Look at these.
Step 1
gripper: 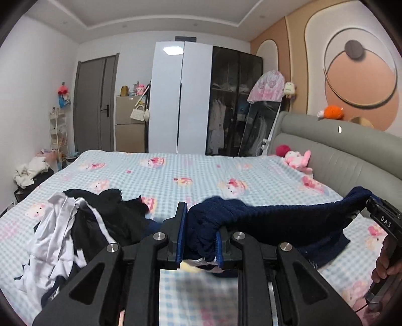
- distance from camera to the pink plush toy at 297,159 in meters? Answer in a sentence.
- The pink plush toy at 297,159 lies at roughly 0.92 m from the camera.
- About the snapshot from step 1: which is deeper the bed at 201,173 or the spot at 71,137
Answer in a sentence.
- Out of the bed at 201,173 and the spot at 71,137, the one further from the camera is the spot at 71,137.
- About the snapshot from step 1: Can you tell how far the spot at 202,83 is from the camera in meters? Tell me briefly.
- The spot at 202,83 sits 1.83 m from the camera.
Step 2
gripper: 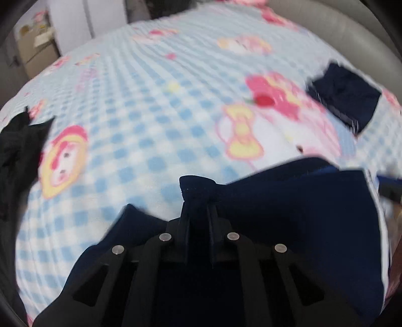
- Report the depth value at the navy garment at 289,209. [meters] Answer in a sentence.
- The navy garment at 289,209 is at a depth of 0.11 m.
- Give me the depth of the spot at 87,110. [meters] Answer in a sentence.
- The z-distance from the camera to the spot at 87,110 is 0.20 m.
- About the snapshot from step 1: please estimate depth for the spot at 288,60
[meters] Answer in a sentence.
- Looking through the camera, the spot at 288,60 is about 1.28 m away.
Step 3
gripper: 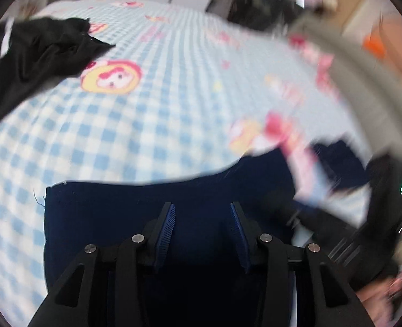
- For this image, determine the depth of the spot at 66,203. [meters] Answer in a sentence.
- The spot at 66,203 appears at a camera distance of 0.10 m.
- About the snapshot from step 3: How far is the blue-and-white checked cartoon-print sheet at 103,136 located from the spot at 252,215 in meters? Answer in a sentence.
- The distance separating the blue-and-white checked cartoon-print sheet at 103,136 and the spot at 252,215 is roughly 0.16 m.
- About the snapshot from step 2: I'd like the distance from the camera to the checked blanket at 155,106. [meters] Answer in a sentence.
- The checked blanket at 155,106 is at a depth of 0.19 m.
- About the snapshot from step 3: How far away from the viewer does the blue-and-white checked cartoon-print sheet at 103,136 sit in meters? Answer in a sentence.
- Seen from the camera, the blue-and-white checked cartoon-print sheet at 103,136 lies at a depth of 0.14 m.
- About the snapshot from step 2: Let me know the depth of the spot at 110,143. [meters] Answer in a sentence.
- The distance from the camera to the spot at 110,143 is 0.16 m.
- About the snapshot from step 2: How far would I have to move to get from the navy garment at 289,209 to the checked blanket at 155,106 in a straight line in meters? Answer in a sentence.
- The segment joining the navy garment at 289,209 and the checked blanket at 155,106 has a length of 0.19 m.
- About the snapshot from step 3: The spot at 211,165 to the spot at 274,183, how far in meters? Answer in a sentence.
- The spot at 211,165 and the spot at 274,183 are 0.07 m apart.
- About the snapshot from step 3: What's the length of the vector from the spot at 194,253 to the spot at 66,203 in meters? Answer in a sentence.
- The Euclidean distance from the spot at 194,253 to the spot at 66,203 measures 0.11 m.
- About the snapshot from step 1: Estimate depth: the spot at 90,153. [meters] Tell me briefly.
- The depth of the spot at 90,153 is 1.18 m.
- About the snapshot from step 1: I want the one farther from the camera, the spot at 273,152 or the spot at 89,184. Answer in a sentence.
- Depth comparison of the spot at 273,152 and the spot at 89,184: the farther is the spot at 273,152.
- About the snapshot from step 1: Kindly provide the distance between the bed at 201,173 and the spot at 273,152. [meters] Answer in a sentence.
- Going straight from the bed at 201,173 to the spot at 273,152 covers 0.81 m.
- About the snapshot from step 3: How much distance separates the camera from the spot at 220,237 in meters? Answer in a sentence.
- Relative to the camera, the spot at 220,237 sits at a depth of 0.13 m.
